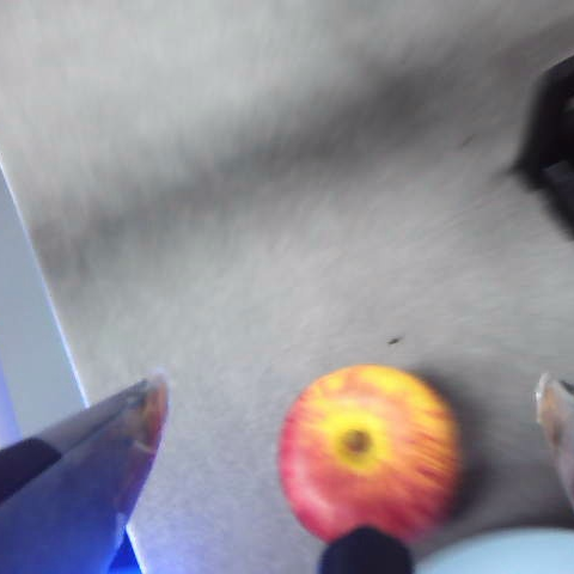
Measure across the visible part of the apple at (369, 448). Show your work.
Actual span ≈ 6.4 cm
Opposite edges: (368, 365), (370, 524)
Span in the image = √((370 - 368)² + (524 - 365)²) = 159 px
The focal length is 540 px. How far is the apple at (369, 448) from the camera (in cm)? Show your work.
Depth = focal length · actual span / span in the image = 540 · 6.4 / 159 = 21.7 cm
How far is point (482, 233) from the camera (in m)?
0.284
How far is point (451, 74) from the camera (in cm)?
32.1
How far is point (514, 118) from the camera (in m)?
0.305
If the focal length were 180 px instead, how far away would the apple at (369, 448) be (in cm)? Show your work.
Depth = focal length · actual span / span in the image = 180 · 6.4 / 159 = 7.2 cm
